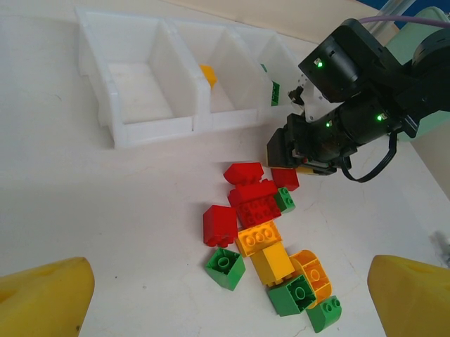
If the green brick at (226, 267) were nudged slightly to the left from the camera's view, would the green brick at (226, 267) and the green lego at (325, 314) end up further apart or closer together?
Further apart
To shift the view from the red lego at (219, 217) toward the green lego at (325, 314), should the camera pan right or left?
Right
